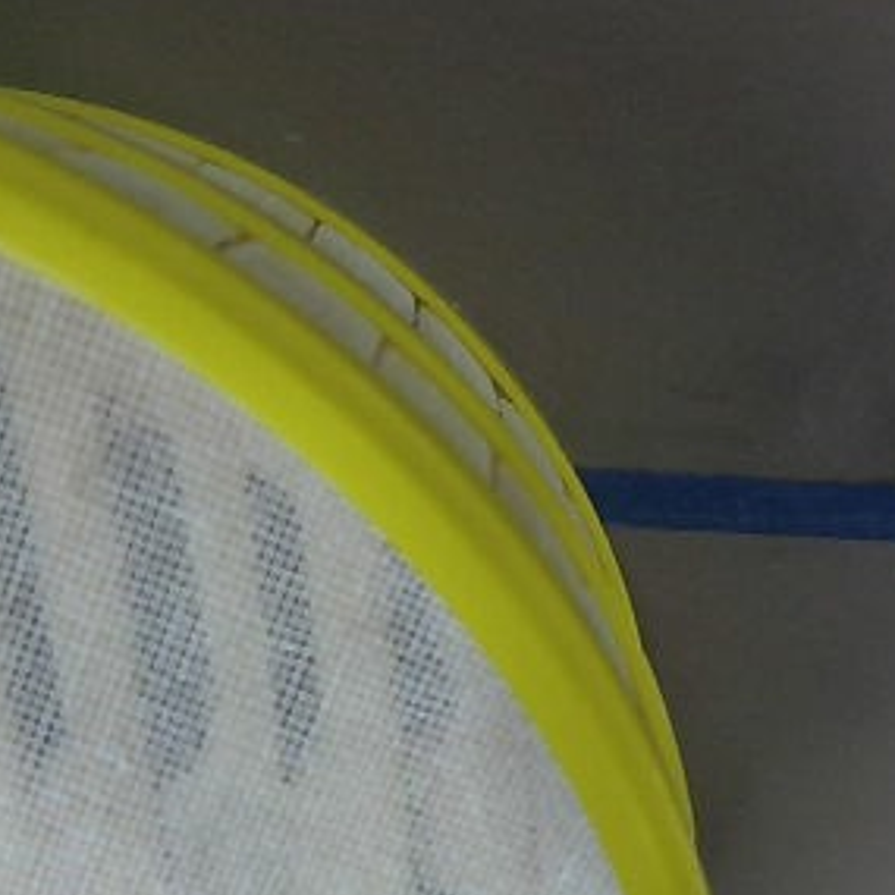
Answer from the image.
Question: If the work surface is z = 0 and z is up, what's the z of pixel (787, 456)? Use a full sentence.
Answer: Pixel (787, 456) is 0.0 cm above the work surface.

